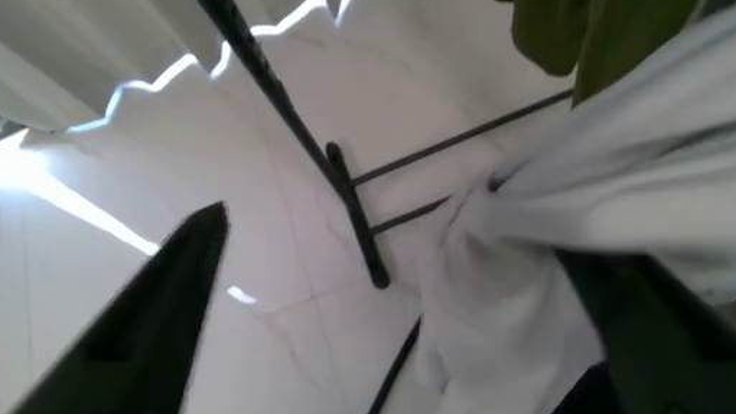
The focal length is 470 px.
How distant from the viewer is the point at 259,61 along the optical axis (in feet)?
2.039

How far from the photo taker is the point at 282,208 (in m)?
1.223

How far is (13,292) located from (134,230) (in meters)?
0.404

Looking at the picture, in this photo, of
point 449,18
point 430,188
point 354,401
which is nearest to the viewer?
point 354,401

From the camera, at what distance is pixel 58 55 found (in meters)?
1.247

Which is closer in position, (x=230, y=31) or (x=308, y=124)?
(x=230, y=31)

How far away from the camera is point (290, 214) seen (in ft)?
3.976

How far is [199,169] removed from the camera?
1.313 meters

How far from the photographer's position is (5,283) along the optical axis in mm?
1294

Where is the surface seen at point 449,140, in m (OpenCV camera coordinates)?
(0.206, -0.168, 1.204)

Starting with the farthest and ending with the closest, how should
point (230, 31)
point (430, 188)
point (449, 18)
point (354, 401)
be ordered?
point (449, 18)
point (430, 188)
point (354, 401)
point (230, 31)

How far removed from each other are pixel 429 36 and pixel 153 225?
93.4cm

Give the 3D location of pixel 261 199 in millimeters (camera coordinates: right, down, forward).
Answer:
(-284, -18, 1242)

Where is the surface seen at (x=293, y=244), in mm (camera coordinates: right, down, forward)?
(-190, 97, 1179)

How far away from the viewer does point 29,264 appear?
1.302m

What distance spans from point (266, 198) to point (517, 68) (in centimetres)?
74.6

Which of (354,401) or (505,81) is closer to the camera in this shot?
(354,401)

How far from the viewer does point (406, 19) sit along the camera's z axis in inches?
53.82

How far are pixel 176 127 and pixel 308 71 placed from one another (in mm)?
425

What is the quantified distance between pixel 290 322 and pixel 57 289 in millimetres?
700

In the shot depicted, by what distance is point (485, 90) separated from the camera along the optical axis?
124.6cm

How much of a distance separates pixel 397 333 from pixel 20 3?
1202mm

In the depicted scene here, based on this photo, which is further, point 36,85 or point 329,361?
point 36,85
